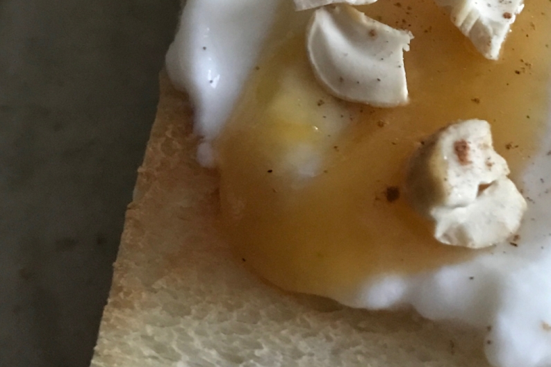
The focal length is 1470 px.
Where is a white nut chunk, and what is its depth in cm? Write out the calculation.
Pixel: (463, 186)
Edges: (434, 133), (495, 243)
Span in pixels = √((495 − 434)² + (243 − 133)²) = 126 px
True span ≈ 1.4 cm
Depth = focal length × true span / span in pixels = 1470 × 1.4 / 126 = 16.3 cm
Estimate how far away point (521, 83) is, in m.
0.168
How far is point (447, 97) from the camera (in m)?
0.167
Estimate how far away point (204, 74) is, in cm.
17.5
